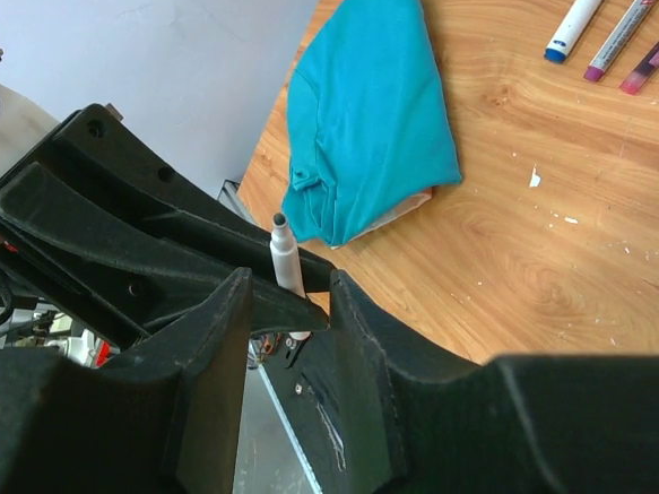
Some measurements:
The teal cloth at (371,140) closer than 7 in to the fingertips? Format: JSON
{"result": false}
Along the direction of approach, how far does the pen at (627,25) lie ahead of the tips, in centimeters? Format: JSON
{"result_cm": 19.4}
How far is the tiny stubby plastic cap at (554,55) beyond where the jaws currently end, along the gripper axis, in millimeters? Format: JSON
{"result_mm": 213}
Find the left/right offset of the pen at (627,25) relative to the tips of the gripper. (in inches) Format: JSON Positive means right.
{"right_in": 8.7}
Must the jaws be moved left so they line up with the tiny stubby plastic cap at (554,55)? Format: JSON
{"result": false}
